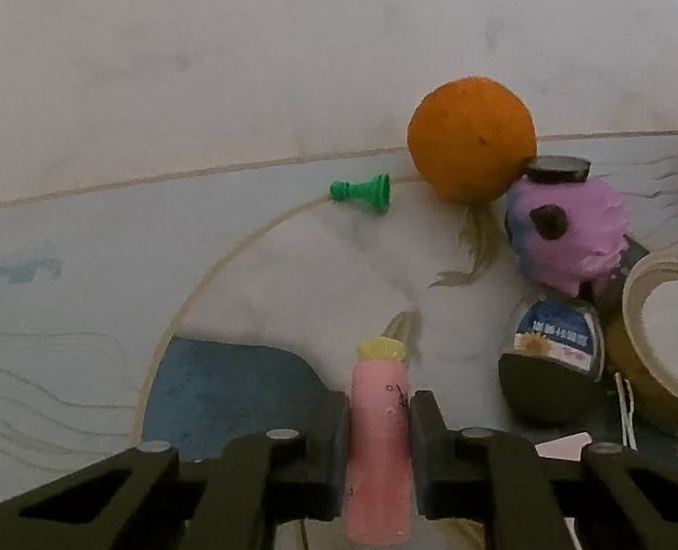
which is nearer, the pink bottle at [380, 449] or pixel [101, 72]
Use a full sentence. The pink bottle at [380, 449] and pixel [101, 72] differ in depth, and the closer of them is the pink bottle at [380, 449].
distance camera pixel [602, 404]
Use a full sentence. The distance from the camera to pixel [602, 404] comes out to 19.3 cm.
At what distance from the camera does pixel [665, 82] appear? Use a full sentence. The camera is separated from pixel [665, 82] by 34.0 cm.
